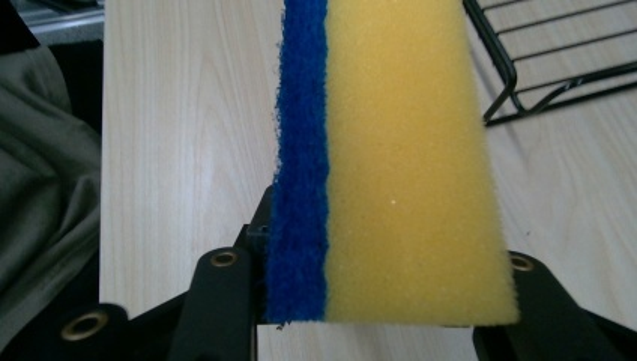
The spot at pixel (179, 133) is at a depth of 20 cm.
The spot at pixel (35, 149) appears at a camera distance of 27 cm.
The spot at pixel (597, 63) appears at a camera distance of 20 cm.
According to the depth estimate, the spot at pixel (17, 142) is 27 cm from the camera.
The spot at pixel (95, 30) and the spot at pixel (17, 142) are 115 cm apart.
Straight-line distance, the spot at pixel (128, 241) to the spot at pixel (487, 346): 18 cm.
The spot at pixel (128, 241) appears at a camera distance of 18 cm.
